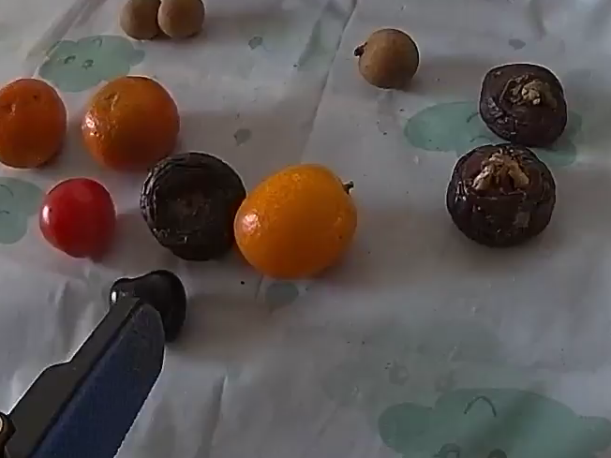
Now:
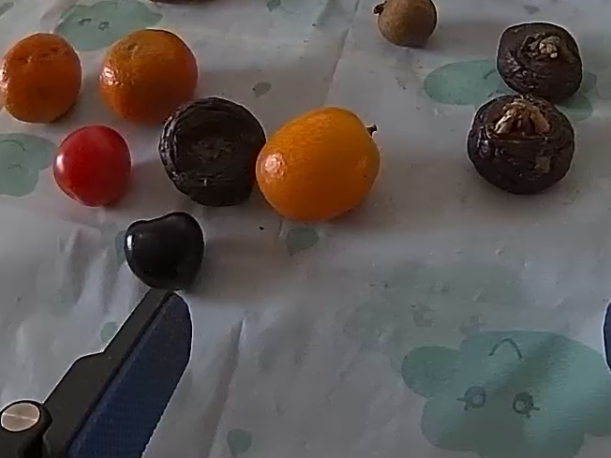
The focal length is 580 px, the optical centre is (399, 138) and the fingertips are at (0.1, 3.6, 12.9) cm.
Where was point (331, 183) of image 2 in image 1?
[307, 241]
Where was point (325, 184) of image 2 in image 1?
[301, 242]
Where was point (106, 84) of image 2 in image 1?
[88, 135]
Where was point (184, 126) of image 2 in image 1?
[162, 185]
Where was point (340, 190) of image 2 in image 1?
[316, 249]
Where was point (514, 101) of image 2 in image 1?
[492, 155]
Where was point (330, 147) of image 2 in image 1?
[306, 206]
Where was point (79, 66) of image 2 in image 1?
[63, 111]
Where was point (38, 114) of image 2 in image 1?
[24, 161]
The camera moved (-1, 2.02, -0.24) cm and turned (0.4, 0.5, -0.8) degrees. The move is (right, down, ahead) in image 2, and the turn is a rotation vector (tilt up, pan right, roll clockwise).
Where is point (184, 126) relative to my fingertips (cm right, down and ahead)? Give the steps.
Match in image 1: (162, 185)
Lens distortion: large, but it mostly cancels out here
Without the rotation = (162, 185) rotated by (-0.4, -0.5, 0.8) degrees = (155, 186)
Parallax in y = 186 - 126 = 60 px
Pixels from centre = 186 - 138 = 48 px
Depth = (focal length * move down - pixels from centre * move ahead) / parallax = (580 * 2.02 - 48 * (-0.24)) / 60 = (1171.6 - (-11.52)) / 60 = 1183.12 / 60 = 19.7 cm
Right of the camera ≈ -7.7 cm
Down from the camera ≈ -0.4 cm
Offset = (right, down, depth) - fingertips = (-7.7, -0.4, 19.7) - (0.1, 3.6, 12.9) = (-7.8, -4.0, 6.8) cm
Between the fingers? no
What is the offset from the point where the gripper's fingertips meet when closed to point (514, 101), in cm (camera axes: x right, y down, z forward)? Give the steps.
Match in image 1: (492, 155)
Lens distortion: small
Without the rotation = (492, 155) rotated by (-0.4, -0.5, 0.8) degrees = (487, 160)
Parallax in y = 160 - 101 = 59 px
Pixels from centre = 160 - 138 = 22 px
Depth = (focal length * move down - pixels from centre * move ahead) / parallax = (580 * 2.02 - 22 * (-0.24)) / 59 = (1171.6 - (-5.28)) / 59 = 1176.88 / 59 = 19.9 cm
Right of the camera = (x - centre x) * depth / focal length = (514 - 399) * 19.9 / 580 = 3.9 cm
Down from the camera = (y - centre y) * depth / focal length = (101 - 138) * 19.9 / 580 = -1.3 cm
Offset = (right, down, depth) - fingertips = (3.9, -1.3, 19.9) - (0.1, 3.6, 12.9) = (3.8, -4.9, 7.0) cm
Between the fingers? no
